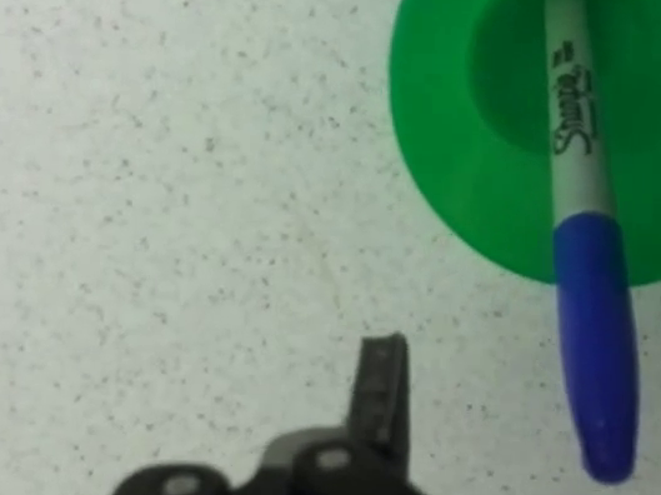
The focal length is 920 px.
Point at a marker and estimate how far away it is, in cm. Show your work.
Location: (590, 261)
Edges: (554, 232), (619, 227)
Apparent size = √((619 - 554)² + (232 - 227)²) = 65 px
Physical size ≈ 1.2 cm
Distance = focal length × physical size / apparent size = 920 × 1.2 / 65 = 17.0 cm
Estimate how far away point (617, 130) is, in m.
0.223
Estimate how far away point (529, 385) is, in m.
0.264
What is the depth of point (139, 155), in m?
0.249
